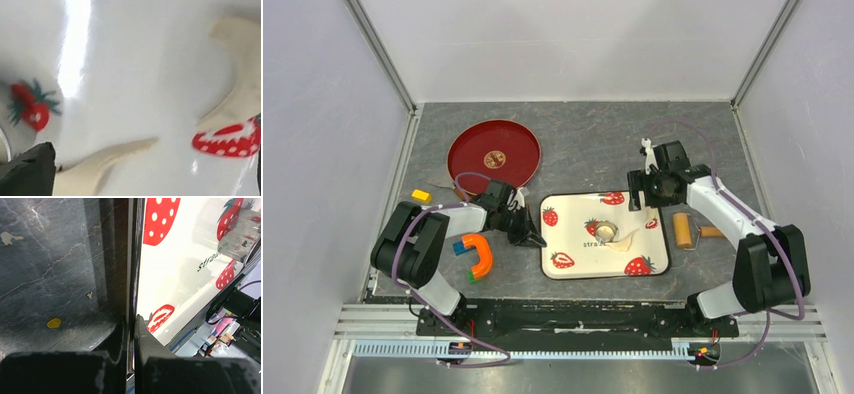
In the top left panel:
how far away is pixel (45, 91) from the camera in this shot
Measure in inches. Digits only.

9.2

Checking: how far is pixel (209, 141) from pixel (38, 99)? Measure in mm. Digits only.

101

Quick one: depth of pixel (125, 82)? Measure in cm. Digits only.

22.0

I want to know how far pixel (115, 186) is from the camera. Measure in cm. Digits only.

24.7

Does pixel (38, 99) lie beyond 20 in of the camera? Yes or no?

no

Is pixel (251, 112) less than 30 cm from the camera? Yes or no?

yes

